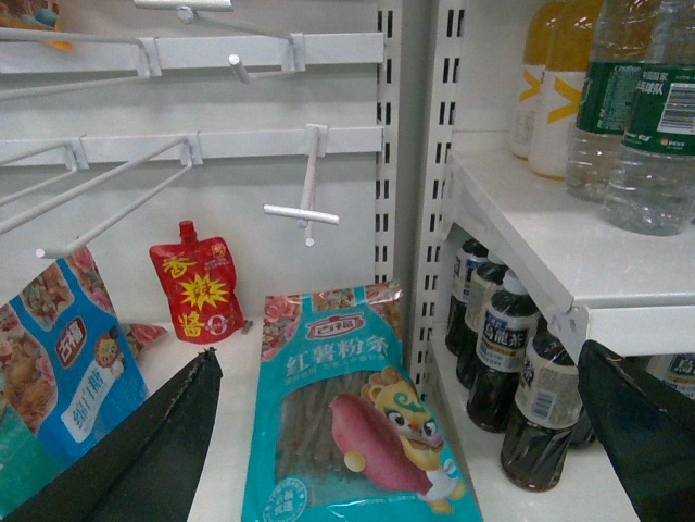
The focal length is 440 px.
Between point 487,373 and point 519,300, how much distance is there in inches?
3.90

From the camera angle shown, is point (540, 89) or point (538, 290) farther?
point (540, 89)

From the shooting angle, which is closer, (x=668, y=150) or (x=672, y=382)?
(x=668, y=150)

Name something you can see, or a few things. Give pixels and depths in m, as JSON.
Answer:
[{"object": "red pouch", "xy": [200, 291], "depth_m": 0.571}]

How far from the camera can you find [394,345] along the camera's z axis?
1.759ft

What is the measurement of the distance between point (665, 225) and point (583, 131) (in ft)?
0.35

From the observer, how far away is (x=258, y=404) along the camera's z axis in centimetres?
47.8

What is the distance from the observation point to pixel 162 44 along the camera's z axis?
442mm

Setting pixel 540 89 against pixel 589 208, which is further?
pixel 540 89

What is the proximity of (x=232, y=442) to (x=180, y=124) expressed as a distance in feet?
1.18

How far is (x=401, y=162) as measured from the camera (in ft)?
1.94

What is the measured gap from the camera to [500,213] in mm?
378

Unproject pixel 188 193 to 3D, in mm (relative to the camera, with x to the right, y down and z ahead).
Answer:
(-214, -100, 551)

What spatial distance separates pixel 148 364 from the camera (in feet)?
1.85

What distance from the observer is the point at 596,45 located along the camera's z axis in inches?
13.86

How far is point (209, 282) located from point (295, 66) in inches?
11.27

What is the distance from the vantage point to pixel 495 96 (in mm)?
527

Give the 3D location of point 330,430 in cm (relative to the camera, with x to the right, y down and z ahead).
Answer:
(-2.6, 15.1, 41.6)
